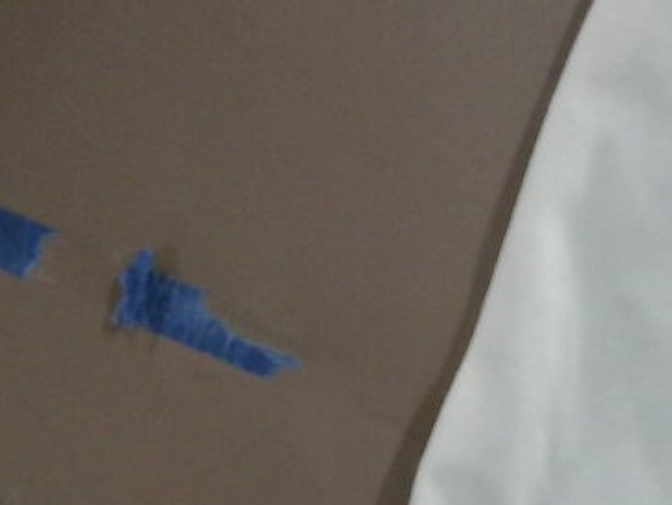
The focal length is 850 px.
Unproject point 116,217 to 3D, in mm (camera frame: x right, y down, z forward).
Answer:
(-39, -6, 154)

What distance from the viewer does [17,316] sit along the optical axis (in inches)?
6.13

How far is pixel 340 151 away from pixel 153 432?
0.06m

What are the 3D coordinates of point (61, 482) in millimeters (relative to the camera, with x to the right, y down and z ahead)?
(-49, 41, 157)

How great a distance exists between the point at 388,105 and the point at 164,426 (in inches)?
2.78

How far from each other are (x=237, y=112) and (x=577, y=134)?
0.06 meters

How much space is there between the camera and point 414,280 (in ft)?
0.51

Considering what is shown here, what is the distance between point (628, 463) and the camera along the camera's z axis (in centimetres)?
15.6

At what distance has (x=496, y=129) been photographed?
0.498 ft

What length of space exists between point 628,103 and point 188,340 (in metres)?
0.09

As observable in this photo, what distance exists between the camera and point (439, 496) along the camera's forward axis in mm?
156

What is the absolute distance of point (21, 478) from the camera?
0.516 ft

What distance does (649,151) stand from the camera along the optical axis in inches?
5.99

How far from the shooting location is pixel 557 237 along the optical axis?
6.04 inches

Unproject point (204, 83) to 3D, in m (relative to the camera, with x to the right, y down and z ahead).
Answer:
(-0.023, -0.030, 0.153)

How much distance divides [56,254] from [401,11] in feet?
0.25

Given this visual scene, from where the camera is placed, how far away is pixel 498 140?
15.2cm
